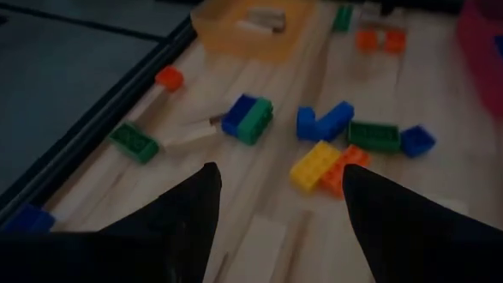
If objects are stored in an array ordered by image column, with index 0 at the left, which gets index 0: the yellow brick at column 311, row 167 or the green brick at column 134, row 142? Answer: the green brick
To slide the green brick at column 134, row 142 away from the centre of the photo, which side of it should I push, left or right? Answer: right
